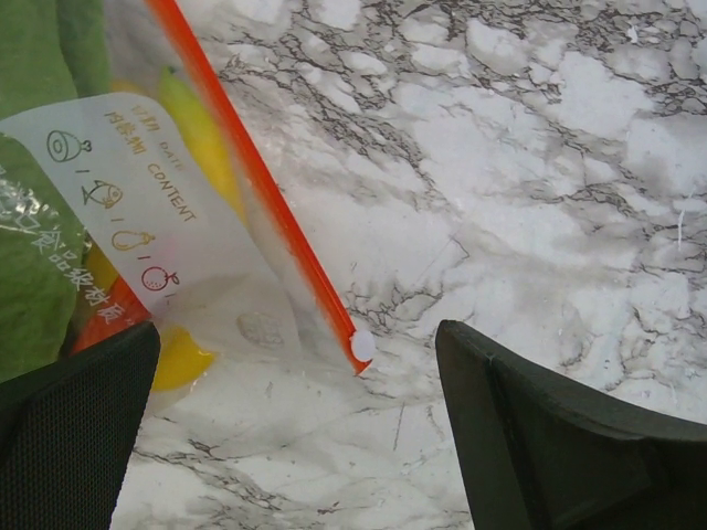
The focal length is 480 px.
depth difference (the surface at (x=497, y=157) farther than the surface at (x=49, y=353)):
11 centimetres
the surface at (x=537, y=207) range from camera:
29 centimetres
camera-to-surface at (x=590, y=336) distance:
31 centimetres
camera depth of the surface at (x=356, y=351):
23 centimetres
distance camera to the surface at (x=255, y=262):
18 centimetres
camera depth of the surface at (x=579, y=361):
31 centimetres
